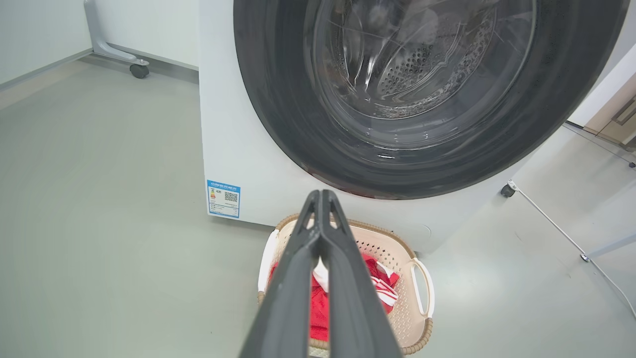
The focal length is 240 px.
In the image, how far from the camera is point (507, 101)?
372 mm

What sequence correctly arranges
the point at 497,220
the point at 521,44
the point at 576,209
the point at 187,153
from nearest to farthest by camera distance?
the point at 521,44 → the point at 187,153 → the point at 497,220 → the point at 576,209

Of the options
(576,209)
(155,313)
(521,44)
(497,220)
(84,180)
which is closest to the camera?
(521,44)

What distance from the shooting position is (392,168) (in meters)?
0.448

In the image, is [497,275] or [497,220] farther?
[497,220]

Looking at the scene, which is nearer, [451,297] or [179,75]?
[451,297]

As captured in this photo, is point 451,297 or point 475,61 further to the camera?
point 451,297

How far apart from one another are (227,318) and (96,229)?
1.188 feet

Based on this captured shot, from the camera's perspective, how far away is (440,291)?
0.680 metres

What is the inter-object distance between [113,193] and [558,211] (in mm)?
1930

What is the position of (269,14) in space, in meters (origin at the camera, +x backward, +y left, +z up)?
(-0.297, 0.062, 0.221)

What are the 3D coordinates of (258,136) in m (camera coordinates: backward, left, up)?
(-0.445, 0.110, 0.098)

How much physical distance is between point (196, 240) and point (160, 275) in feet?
0.341

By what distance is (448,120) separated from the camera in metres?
0.424

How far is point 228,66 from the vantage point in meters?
0.368

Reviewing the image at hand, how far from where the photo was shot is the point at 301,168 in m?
0.485

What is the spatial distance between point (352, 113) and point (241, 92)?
186 millimetres

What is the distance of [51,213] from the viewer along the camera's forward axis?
0.515 meters

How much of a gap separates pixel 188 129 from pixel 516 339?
1.219 metres

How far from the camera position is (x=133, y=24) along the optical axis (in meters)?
1.005

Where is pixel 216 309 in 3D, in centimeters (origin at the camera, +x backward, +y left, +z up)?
(-48.2, 20.5, -24.0)

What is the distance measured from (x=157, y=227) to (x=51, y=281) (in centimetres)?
20.5

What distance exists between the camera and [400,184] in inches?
18.21
